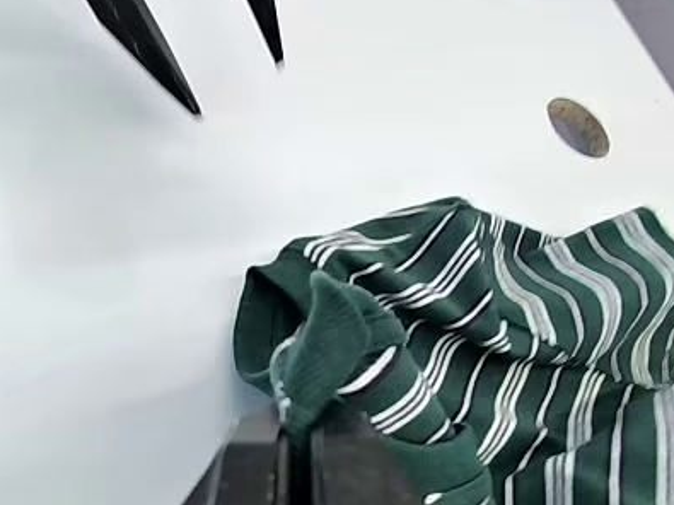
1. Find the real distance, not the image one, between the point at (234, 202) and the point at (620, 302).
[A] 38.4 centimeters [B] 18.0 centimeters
B
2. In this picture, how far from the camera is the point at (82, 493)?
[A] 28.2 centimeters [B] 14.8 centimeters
B
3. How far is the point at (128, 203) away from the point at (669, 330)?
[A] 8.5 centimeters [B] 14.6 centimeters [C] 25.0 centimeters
C
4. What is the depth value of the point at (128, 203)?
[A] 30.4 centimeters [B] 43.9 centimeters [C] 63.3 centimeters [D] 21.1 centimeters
D
